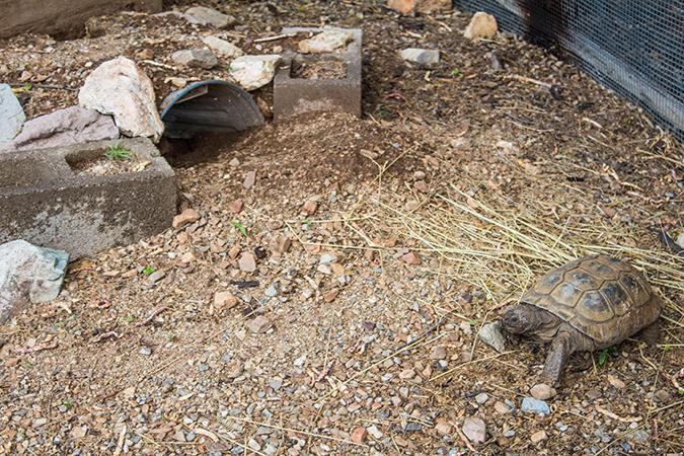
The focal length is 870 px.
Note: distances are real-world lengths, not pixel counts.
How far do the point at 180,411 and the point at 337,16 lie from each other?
4.64 metres

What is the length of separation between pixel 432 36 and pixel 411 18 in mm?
455

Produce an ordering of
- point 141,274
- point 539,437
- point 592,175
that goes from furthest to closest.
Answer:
point 592,175 → point 141,274 → point 539,437

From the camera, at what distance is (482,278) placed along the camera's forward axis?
4.41 metres

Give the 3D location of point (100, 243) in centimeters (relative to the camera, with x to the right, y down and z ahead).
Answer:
(-126, 8, 454)

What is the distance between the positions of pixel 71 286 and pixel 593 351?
2.53 meters

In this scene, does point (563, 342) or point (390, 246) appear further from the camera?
point (390, 246)

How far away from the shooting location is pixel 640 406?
372 centimetres

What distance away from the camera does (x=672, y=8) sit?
18.2 ft

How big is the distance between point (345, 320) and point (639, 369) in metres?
1.36

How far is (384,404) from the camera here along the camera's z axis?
3695 mm

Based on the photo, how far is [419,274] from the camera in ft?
14.5

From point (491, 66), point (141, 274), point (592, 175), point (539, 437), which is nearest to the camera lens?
point (539, 437)

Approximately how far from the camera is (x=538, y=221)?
4871 millimetres

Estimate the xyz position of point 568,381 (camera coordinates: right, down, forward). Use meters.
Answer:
(1.00, 0.68, 3.85)

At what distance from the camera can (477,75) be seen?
258 inches

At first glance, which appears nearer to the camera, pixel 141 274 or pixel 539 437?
pixel 539 437

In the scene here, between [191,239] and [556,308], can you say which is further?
[191,239]

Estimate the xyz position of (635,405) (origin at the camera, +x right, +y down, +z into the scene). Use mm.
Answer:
(1256, 760, 3727)

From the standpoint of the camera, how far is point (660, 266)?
4.55 m

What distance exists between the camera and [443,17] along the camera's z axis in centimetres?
755

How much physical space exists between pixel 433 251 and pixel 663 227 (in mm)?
1399

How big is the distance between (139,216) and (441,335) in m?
1.70
